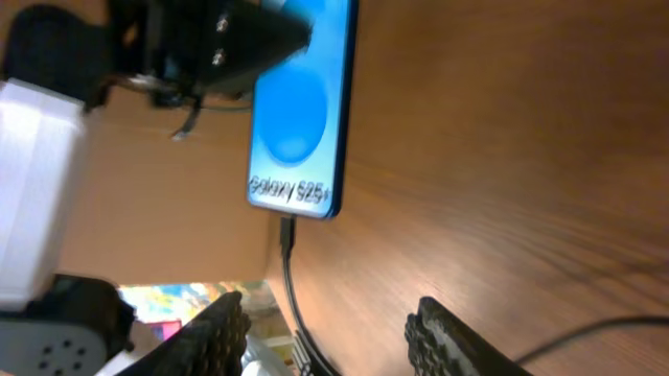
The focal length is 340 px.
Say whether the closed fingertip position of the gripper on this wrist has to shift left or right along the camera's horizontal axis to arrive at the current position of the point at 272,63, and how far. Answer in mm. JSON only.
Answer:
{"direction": "left", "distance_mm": 34}

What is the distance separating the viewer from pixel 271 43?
18.5 cm

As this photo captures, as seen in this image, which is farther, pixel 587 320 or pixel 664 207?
pixel 587 320

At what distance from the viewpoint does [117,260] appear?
830 mm

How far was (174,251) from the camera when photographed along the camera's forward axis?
872 mm

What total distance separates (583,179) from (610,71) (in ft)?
0.215

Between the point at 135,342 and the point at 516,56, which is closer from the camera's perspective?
the point at 516,56

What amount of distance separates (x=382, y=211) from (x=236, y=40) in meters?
0.280

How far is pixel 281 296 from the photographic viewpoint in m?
0.802

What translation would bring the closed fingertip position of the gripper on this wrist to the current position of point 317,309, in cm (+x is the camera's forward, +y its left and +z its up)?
(50.1, 2.5, -18.2)

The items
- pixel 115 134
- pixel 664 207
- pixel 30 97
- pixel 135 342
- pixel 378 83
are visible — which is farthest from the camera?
pixel 115 134

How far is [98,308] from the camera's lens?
0.310m

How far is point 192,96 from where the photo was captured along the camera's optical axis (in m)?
0.226

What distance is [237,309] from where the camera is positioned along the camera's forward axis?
8.9 cm

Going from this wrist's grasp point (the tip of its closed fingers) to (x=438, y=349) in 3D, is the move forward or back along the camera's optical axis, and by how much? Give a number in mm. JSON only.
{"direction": "back", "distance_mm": 20}

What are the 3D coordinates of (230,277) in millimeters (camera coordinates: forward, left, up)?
(944, 281, -253)

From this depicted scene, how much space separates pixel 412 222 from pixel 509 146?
0.446 feet

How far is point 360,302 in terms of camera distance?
461 millimetres

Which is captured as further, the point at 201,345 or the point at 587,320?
the point at 587,320

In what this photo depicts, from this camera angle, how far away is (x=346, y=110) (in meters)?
0.175

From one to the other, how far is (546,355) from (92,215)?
35.32 inches

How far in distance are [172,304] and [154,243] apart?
1.487 m

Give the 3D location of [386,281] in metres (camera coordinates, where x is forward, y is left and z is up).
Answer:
(0.405, -0.065, -0.113)

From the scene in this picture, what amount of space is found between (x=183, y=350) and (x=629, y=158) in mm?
239

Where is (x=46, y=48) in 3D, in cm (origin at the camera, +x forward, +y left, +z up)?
(23.3, 19.7, 9.6)

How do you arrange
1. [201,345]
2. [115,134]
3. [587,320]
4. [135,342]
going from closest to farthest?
[201,345]
[587,320]
[135,342]
[115,134]

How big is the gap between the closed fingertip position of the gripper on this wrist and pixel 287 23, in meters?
0.151
